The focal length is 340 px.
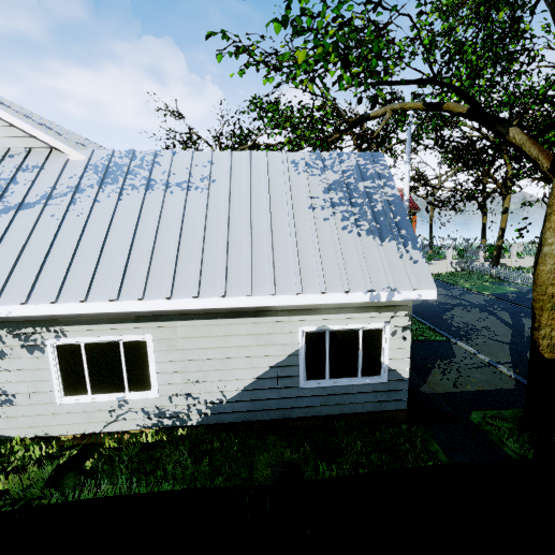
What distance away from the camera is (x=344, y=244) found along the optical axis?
7529 mm

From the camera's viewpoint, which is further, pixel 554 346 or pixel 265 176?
pixel 265 176

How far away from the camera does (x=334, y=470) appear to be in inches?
234

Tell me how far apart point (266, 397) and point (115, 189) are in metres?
5.99

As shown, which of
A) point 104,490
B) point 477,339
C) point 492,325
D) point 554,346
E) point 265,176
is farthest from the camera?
point 492,325

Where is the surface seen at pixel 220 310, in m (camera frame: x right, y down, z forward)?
(-1.15, 0.69, 7.14)

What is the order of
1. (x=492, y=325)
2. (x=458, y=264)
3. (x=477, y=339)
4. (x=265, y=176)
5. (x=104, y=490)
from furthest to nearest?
(x=458, y=264) → (x=492, y=325) → (x=477, y=339) → (x=265, y=176) → (x=104, y=490)

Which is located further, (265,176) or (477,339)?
(477,339)

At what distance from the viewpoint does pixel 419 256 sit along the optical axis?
7342 mm

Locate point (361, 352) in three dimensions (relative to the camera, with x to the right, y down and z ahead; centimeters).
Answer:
(187, 167, 745)

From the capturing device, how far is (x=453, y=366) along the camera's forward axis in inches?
426

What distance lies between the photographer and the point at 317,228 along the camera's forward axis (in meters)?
7.83

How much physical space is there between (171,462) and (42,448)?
301 cm

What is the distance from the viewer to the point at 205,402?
7.42 m

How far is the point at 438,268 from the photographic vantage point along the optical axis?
104 feet

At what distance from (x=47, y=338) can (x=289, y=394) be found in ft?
16.4

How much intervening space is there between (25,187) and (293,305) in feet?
22.1

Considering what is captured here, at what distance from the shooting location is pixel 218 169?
29.8 ft

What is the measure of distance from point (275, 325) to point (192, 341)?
1.74 m

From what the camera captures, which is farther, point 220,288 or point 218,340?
point 218,340

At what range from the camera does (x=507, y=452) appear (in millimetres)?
6547

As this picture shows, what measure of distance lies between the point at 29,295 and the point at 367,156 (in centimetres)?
846

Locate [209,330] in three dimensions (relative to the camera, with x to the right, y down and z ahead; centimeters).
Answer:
(-138, 110, 720)
